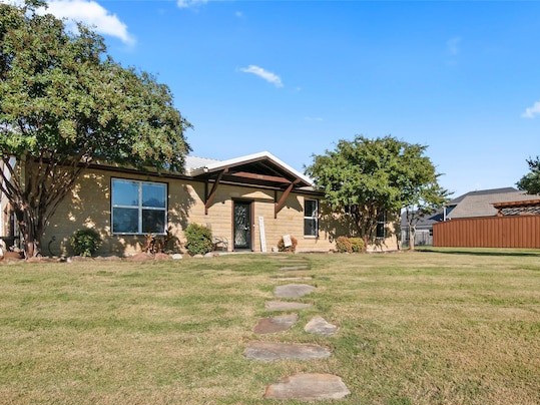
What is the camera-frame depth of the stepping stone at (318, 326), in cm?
406.2
